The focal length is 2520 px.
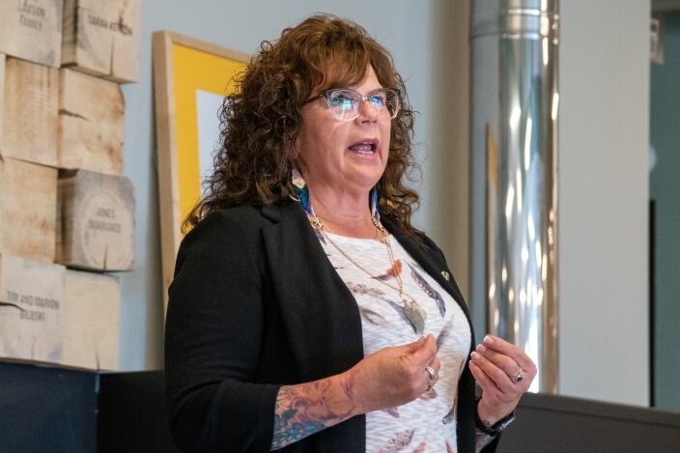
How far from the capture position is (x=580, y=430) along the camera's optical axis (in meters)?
5.56

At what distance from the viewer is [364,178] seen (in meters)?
3.76

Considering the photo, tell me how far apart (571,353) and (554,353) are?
3.84 feet

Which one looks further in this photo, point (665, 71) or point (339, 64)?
point (665, 71)

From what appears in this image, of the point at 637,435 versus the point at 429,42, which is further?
the point at 429,42

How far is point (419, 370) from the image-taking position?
121 inches

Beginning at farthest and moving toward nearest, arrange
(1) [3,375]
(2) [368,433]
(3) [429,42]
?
1. (3) [429,42]
2. (1) [3,375]
3. (2) [368,433]

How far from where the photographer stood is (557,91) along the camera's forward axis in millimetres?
8168

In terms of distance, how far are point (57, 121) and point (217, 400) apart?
2.71m

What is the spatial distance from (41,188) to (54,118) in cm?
19

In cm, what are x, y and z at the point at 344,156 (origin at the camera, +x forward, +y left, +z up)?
(376, -1, 10)

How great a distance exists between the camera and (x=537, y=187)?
8011mm

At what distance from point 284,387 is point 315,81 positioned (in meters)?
0.72

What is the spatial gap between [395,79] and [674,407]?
9.89 meters

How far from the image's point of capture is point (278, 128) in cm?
379

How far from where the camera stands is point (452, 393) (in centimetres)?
360

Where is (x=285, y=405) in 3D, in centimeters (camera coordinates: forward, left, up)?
(316, 7, -22)

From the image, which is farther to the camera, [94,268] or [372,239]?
[94,268]

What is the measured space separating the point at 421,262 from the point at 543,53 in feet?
14.1

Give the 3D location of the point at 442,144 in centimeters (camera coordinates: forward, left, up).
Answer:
(871, -36, 28)

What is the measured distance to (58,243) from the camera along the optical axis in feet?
19.1

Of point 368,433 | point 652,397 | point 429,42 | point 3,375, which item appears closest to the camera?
point 368,433

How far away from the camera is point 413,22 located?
857cm
